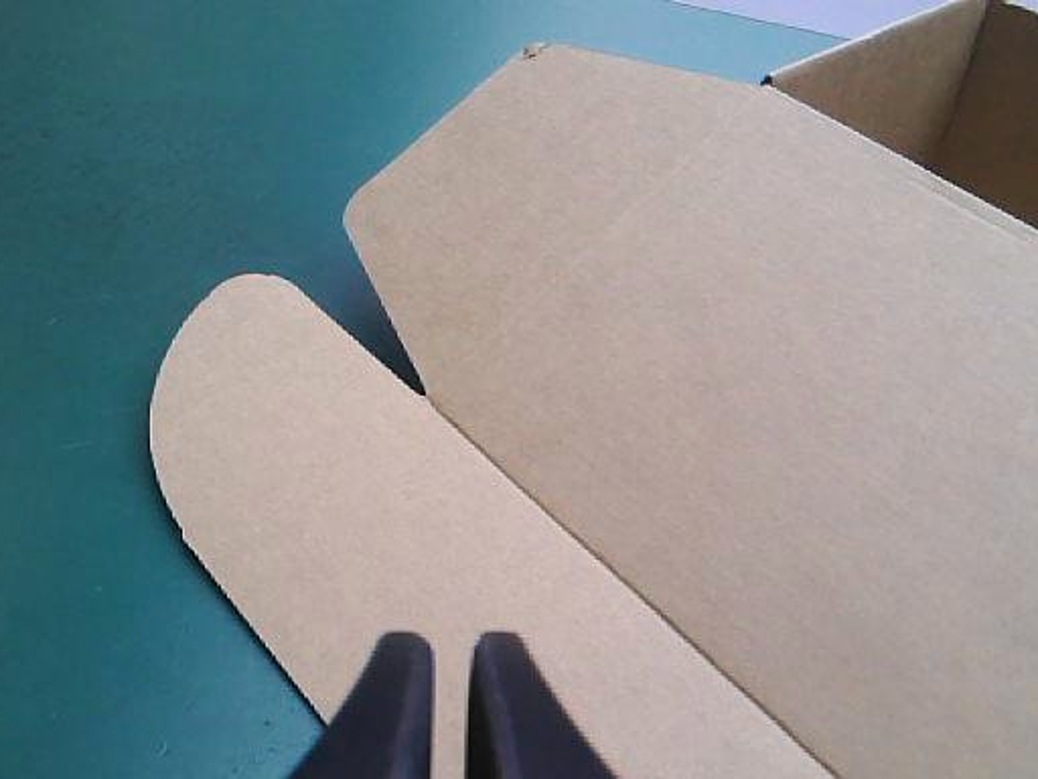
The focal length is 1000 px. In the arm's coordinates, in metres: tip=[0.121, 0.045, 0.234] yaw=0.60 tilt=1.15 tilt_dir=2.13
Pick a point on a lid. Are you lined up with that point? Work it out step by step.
Lid: at (728, 366)
Where the gripper would land if it went straight down: below the picture
Error right in the picture ≈ 0.109 m
Error up in the picture ≈ 0.203 m
Picture right, in the arm's axes = (cos(yaw), sin(yaw)) = (cos(0.60), sin(0.60)) = (0.825, 0.565)
Picture up, in the arm's axes = (-sin(yaw), cos(yaw)) = (-0.565, 0.825)
Move = error right × picture right + error up × picture up = 0.109 × (0.825, 0.565) + 0.203 × (-0.565, 0.825) = (-0.025, 0.229) m
New position = tip + move = (0.121, 0.045) + (-0.025, 0.229) = (0.096, 0.274) m
Length of the move = √((-0.025)² + 0.229²) = 0.230 m
Lined up (within 0.02 m)? 0.230 ≥ 0.02, so no
